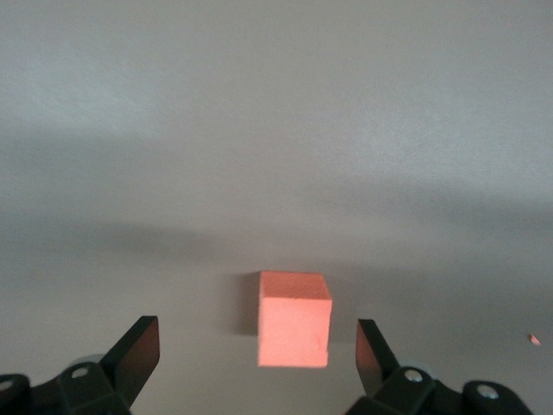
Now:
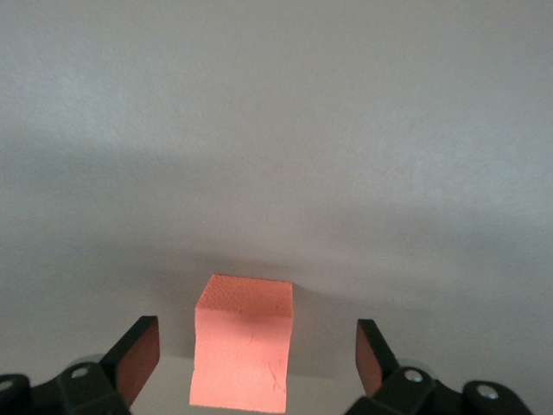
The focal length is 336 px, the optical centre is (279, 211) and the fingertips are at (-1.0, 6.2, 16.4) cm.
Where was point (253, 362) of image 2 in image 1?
[303, 333]
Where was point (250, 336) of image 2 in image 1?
[300, 315]
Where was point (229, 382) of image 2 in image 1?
[286, 348]
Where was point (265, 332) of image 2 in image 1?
[311, 312]
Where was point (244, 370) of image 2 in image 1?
[297, 339]
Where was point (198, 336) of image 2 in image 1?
[260, 317]
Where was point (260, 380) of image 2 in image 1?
[308, 345]
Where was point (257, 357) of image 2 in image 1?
[305, 329]
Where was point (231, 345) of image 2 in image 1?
[287, 322]
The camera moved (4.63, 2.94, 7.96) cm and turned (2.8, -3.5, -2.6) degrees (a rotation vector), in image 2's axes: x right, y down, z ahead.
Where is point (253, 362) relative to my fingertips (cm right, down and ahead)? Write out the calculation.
In image 1: (303, 333)
Lens distortion: small
With the camera's turn undone = (303, 333) rotated by (-2.8, 3.5, 2.6) degrees = (318, 354)
Disparity in x = 318 - 253 = 65 px
Pixels from centre = 318 - 279 = 39 px
Depth = (focal length × move right - pixels from centre × move ahead) / disparity = (336 × 4.63 - 39 × 7.96) / 65 = (1555.68 - 310.44) / 65 = 1245.24 / 65 = 19.2 cm
Right of the camera = (x - centre x) × depth / focal length = (253 - 279) × 19.2 / 336 = -1.5 cm
Down from the camera = (y - centre y) × depth / focal length = (362 - 211) × 19.2 / 336 = 8.6 cm
From the fingertips = (right, down, depth) - fingertips = (-1.5, 8.6, 19.2) - (-1.0, 6.2, 16.4) = (-0.5, 2.4, 2.8) cm
Between the fingers? no
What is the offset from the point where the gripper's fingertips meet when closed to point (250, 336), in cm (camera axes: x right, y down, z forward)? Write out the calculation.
In image 1: (300, 315)
Lens distortion: small
With the camera's turn undone = (300, 315) rotated by (-2.8, 3.5, 2.6) degrees = (316, 335)
Disparity in x = 316 - 250 = 66 px
Pixels from centre = 316 - 279 = 37 px
Depth = (focal length × move right - pixels from centre × move ahead) / disparity = (336 × 4.63 - 37 × 7.96) / 66 = (1555.68 - 294.52) / 66 = 1261.16 / 66 = 19.1 cm
Right of the camera = (x - centre x) × depth / focal length = (250 - 279) × 19.1 / 336 = -1.6 cm
Down from the camera = (y - centre y) × depth / focal length = (336 - 211) × 19.1 / 336 = 7.1 cm
From the fingertips = (right, down, depth) - fingertips = (-1.6, 7.1, 19.1) - (-1.0, 6.2, 16.4) = (-0.6, 0.9, 2.7) cm
Between the fingers? no
